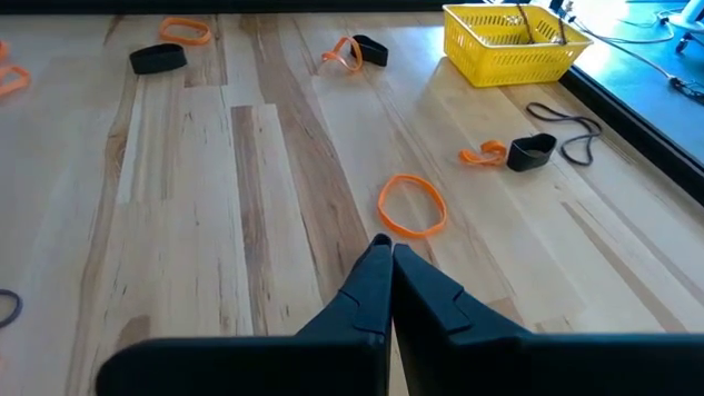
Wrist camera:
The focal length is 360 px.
(1) Out of the point at column 682, row 209 and the point at column 81, row 294, which is closer in?
Solution: The point at column 81, row 294 sits closer.
(2) Estimate how far from the lens the point at column 630, row 56 is.
Solution: Depth: 260.9 centimetres.
(3) The point at column 204, row 194 — depth?
Solution: It's roughly 28.2 centimetres from the lens.
(4) Find the distance between the point at column 22, row 90 and the camera.
Solution: That's 34.5 centimetres.
